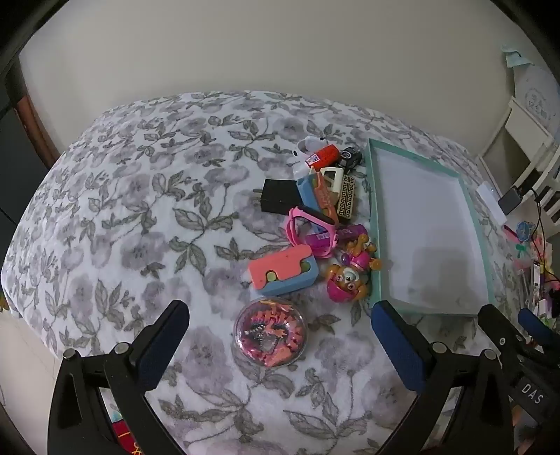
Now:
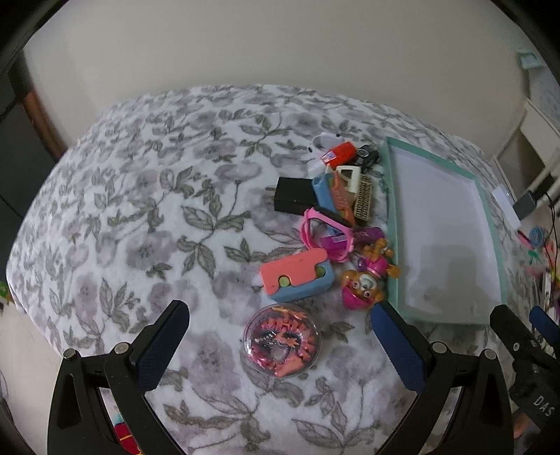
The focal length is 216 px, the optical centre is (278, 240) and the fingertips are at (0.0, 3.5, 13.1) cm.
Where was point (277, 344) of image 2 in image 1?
[266, 335]
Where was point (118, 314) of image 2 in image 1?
[113, 313]
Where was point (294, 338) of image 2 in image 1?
[282, 330]
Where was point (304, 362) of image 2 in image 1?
[292, 352]
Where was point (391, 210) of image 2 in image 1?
[374, 209]
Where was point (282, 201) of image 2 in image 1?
[269, 201]
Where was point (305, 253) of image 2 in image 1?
[290, 250]
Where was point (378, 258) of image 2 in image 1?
[360, 252]
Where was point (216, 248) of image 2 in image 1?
[206, 247]
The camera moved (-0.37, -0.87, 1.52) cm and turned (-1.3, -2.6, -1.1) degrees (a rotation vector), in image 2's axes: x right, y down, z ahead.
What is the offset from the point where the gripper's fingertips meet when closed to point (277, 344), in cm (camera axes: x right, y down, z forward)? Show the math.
In image 1: (266, 335)
Lens distortion: too large to triangulate
Depth ≈ 18.1 cm
Right of the camera ≈ -0.1 cm
Down from the camera ≈ 9.5 cm
From the fingertips = (right, down, depth) − fingertips = (-0.1, 9.5, 18.1) − (0.0, 3.5, 13.1) = (-0.1, 6.0, 5.0) cm
Between the fingers? no
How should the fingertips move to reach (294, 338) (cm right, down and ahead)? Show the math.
In image 1: (282, 330)
Lens distortion: too large to triangulate
Depth ≈ 18.3 cm
Right of the camera ≈ 1.4 cm
Down from the camera ≈ 9.1 cm
From the fingertips = (right, down, depth) − fingertips = (1.4, 9.1, 18.3) − (0.0, 3.5, 13.1) = (1.4, 5.6, 5.2) cm
Between the fingers? no
